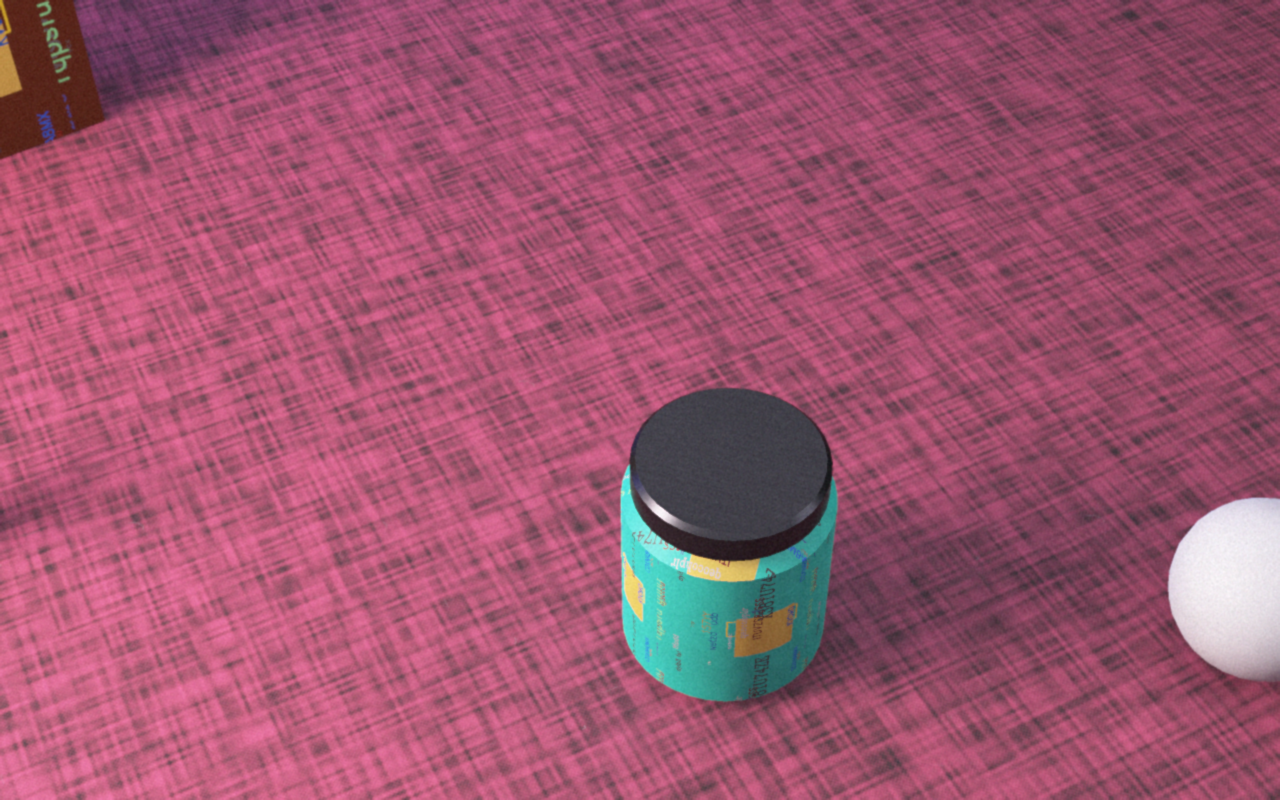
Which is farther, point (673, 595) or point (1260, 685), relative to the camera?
point (1260, 685)

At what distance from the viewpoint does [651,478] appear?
633mm

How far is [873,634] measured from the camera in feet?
2.323

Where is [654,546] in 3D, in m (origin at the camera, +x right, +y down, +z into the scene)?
(0.005, 0.050, 0.636)

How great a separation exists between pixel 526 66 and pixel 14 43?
247 mm

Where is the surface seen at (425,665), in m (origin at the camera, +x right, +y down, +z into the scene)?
(-0.080, 0.099, 0.699)

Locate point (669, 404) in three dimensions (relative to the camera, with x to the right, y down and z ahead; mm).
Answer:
(10, 2, 656)

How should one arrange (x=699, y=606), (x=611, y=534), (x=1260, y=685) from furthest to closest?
(x=611, y=534) → (x=1260, y=685) → (x=699, y=606)

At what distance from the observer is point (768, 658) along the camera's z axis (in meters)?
0.666

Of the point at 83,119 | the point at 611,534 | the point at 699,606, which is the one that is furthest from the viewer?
the point at 83,119

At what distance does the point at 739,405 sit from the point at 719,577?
6.5 cm

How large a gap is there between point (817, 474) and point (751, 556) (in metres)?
0.037

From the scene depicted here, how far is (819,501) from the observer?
0.628 meters

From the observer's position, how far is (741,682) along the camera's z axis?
0.672 meters

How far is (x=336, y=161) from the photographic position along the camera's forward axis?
899 mm

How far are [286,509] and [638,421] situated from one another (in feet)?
0.490

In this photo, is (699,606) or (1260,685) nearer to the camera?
(699,606)

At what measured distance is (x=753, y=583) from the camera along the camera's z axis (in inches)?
24.81

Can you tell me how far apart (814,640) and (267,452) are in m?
0.244

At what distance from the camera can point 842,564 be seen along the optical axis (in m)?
0.731

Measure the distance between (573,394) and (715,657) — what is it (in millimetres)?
171

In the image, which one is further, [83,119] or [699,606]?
[83,119]

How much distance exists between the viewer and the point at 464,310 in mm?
829
